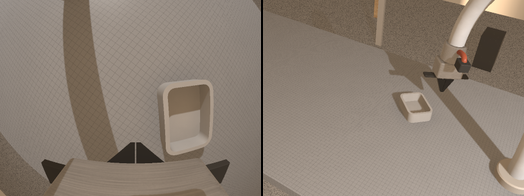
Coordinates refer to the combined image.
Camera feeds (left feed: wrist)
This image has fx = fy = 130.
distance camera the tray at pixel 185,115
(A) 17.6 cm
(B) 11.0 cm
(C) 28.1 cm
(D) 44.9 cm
A
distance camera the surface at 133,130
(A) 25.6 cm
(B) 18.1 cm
B
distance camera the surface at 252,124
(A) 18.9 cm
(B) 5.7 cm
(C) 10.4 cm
A
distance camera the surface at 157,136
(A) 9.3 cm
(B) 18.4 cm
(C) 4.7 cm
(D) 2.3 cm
B
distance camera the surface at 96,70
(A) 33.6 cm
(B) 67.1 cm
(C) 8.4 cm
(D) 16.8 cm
D
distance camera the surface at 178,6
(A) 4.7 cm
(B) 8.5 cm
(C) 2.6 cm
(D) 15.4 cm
D
